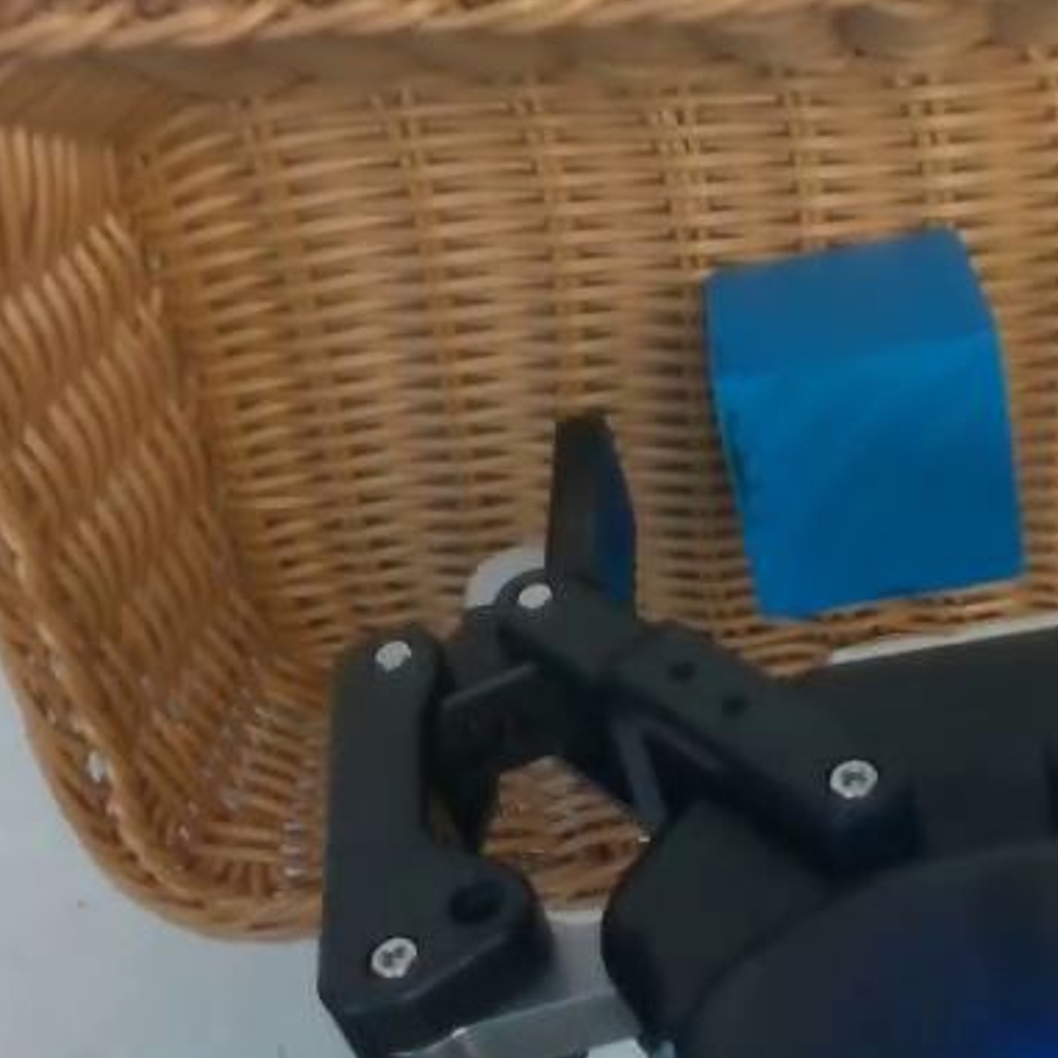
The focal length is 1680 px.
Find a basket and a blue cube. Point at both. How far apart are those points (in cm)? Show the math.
Basket: pixel (65, 348), depth ≈ 30.7 cm
Blue cube: pixel (862, 415), depth ≈ 28.4 cm
Gap in the image plane ≈ 14.3 cm
Depth gap = 30.7 − 28.4 = 2.3 cm
Total distance = √(gap in the image plane² + depth gap²) = √(14.3² + 2.3²) = 14.5 cm
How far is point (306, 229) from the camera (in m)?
0.322
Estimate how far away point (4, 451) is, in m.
0.293
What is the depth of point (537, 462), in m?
0.351
